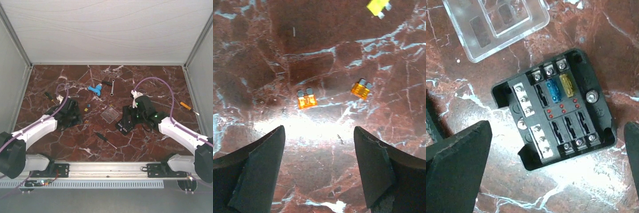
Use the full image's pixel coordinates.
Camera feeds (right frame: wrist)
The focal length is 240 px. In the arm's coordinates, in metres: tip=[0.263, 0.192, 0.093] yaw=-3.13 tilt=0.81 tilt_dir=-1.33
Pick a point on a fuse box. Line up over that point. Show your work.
Fuse box: pixel (553, 110)
Going straight down, the gripper lands at: (568, 111)
Error right in the picture ≈ -0.013 m
Error up in the picture ≈ 0.000 m
Picture right, in the arm's axes = (cos(yaw), sin(yaw)) = (cos(-3.13), sin(-3.13)) = (-1.000, -0.012)
Picture up, in the arm's axes = (-sin(yaw), cos(yaw)) = (0.012, -1.000)
Move = error right × picture right + error up × picture up = -0.013 × (-1.000, -0.012) + 0.000 × (0.012, -1.000) = (0.013, 0.000) m
Goal = tip + move = (0.263, 0.192) + (0.013, 0.000) = (0.276, 0.192) m
Distance to move = √(0.013² + 0.000²) = 0.013 m
Lined up to begin with (within 0.02 m)? 0.013 < 0.02, so yes
